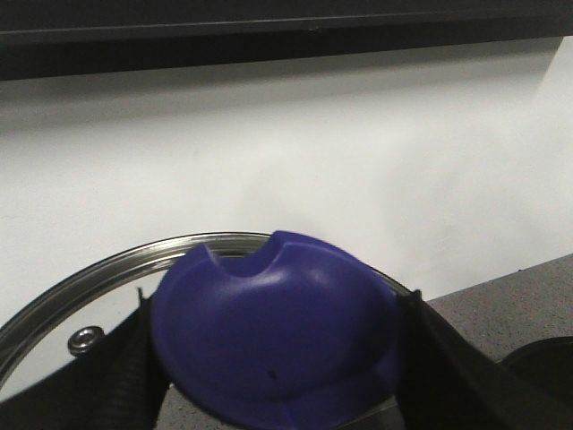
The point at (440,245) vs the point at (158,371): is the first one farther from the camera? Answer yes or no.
Yes.
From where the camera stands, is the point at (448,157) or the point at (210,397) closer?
point at (210,397)
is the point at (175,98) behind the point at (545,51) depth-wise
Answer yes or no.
No.
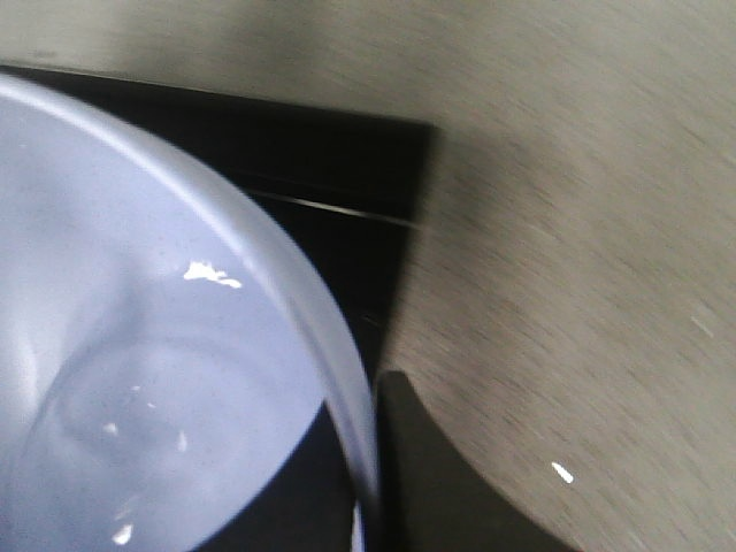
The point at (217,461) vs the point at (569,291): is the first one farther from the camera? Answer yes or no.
No.
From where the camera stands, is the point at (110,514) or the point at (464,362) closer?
point at (110,514)
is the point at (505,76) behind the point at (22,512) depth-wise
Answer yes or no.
Yes.
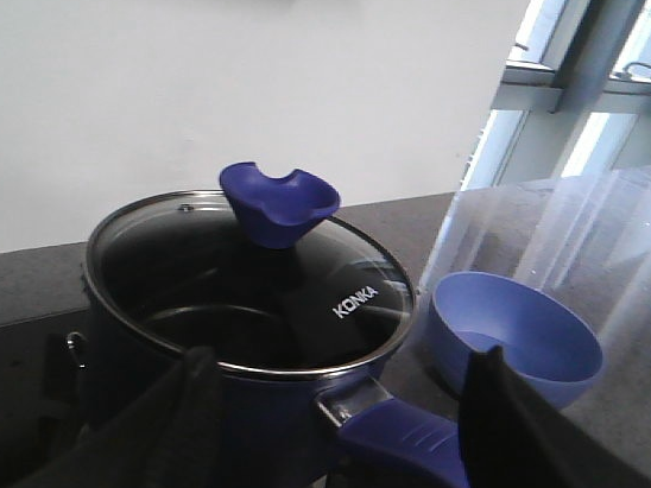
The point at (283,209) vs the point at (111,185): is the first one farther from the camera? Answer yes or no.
No.
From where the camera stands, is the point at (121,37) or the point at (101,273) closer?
point at (101,273)
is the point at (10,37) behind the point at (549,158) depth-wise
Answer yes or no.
No.
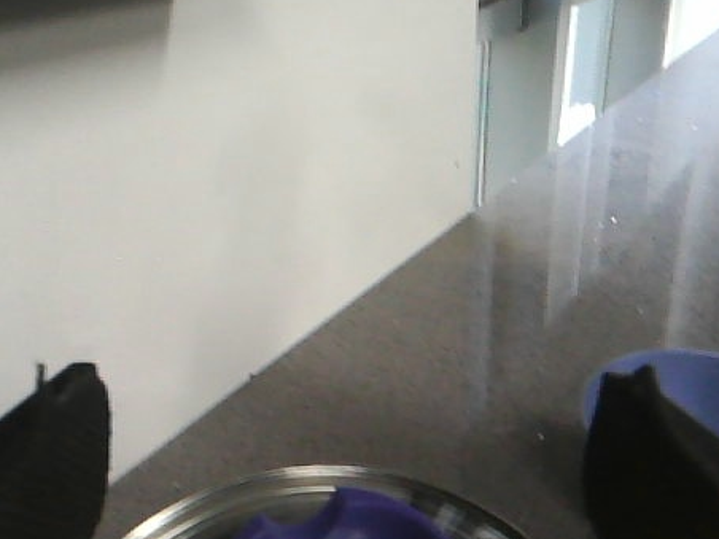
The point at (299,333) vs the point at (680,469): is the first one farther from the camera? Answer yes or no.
Yes.
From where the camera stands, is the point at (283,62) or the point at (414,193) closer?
point at (283,62)
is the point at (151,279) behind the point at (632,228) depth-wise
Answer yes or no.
No.
